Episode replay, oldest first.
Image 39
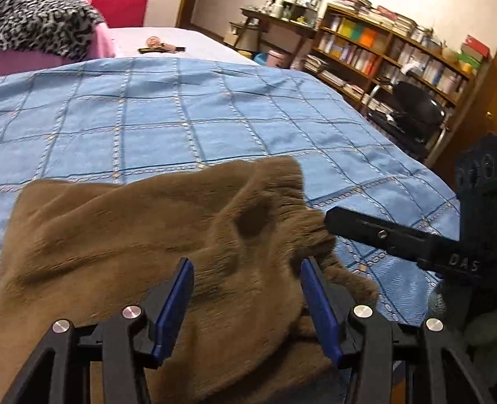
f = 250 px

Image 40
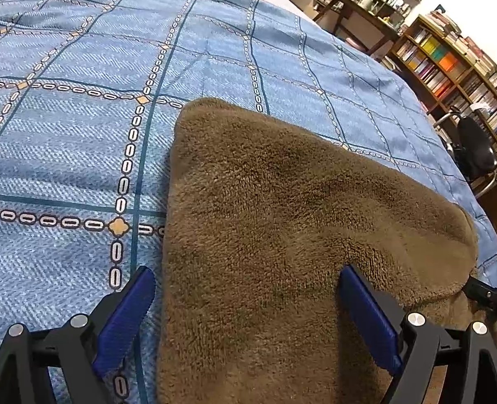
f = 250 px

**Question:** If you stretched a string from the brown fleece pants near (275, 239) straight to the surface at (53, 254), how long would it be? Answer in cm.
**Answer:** The segment joining the brown fleece pants near (275, 239) and the surface at (53, 254) has a length of 12.3 centimeters.

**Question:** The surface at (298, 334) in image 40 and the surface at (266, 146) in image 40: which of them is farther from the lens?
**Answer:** Of the surface at (298, 334) in image 40 and the surface at (266, 146) in image 40, the one sitting further away is the surface at (266, 146) in image 40.

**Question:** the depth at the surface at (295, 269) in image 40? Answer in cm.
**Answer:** The depth of the surface at (295, 269) in image 40 is 10.8 centimeters.

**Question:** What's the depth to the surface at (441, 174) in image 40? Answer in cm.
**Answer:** The estimated depth of the surface at (441, 174) in image 40 from the camera is 48.7 centimeters.

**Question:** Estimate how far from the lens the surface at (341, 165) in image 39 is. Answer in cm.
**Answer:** Seen from the camera, the surface at (341, 165) in image 39 lies at a depth of 48.8 centimeters.

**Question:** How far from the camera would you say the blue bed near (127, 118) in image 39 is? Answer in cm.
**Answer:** The distance between the lens and the blue bed near (127, 118) in image 39 is 41.4 centimeters.

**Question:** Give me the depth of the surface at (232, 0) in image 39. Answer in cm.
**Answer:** Along the camera's viewing axis, the surface at (232, 0) in image 39 is 333.1 centimeters out.

